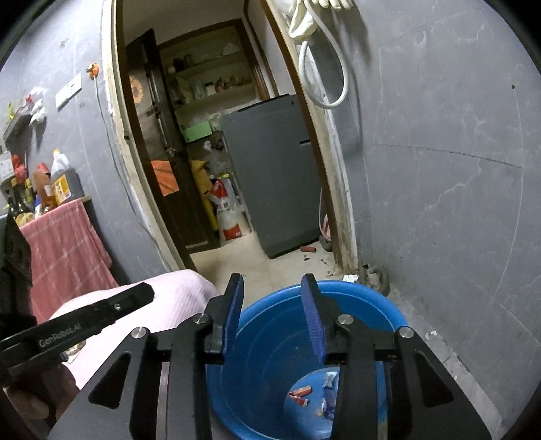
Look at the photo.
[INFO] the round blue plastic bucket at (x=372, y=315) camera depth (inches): 10
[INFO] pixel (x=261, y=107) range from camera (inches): 37
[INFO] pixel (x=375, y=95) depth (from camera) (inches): 19
